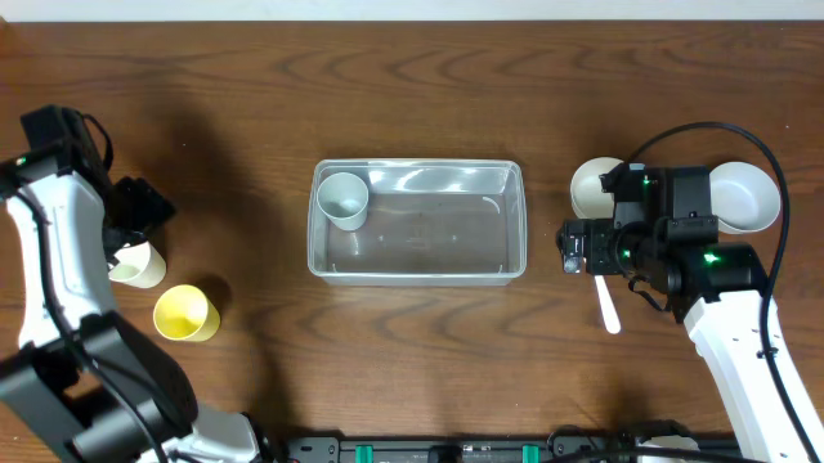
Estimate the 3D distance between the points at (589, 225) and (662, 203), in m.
0.112
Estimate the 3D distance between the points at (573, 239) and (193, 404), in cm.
45.5
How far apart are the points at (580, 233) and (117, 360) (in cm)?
51.1
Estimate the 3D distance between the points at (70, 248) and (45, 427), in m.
0.139
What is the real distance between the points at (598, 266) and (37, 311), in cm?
56.3
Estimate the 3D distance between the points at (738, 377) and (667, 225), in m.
0.161
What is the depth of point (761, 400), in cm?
45.2
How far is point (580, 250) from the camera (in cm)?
71.2
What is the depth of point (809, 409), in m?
0.446
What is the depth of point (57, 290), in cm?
45.1
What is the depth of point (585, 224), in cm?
70.8
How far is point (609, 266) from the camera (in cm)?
69.9
